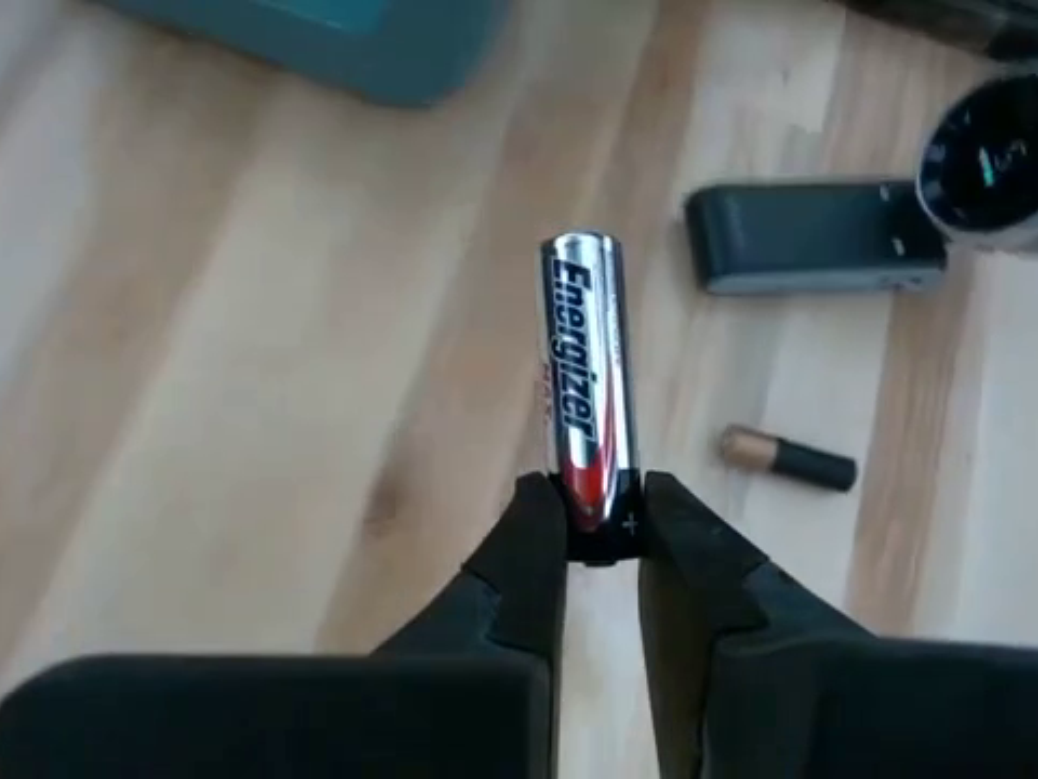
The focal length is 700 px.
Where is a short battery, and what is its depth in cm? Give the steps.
Position in the image: (786, 457)
Endpoints: (718, 441), (855, 480)
Size in the image = √((855 − 718)² + (480 − 441)²) = 142 px
Physical size ≈ 5.2 cm
Depth = focal length × physical size ÷ size in the image = 700 × 5.2 ÷ 142 = 25.6 cm
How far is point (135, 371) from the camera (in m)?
0.24
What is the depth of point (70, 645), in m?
0.22
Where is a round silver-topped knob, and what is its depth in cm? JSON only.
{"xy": [1030, 148], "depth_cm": 22.9}
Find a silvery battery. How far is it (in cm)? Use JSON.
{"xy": [580, 371], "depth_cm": 10.0}
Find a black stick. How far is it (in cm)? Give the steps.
Position in the image: (814, 234)
Endpoints: (814, 182), (816, 290)
Size in the image = √((816 − 814)² + (290 − 182)²) = 108 px
Physical size ≈ 4.3 cm
Depth = focal length × physical size ÷ size in the image = 700 × 4.3 ÷ 108 = 27.9 cm
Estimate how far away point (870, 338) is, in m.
0.28
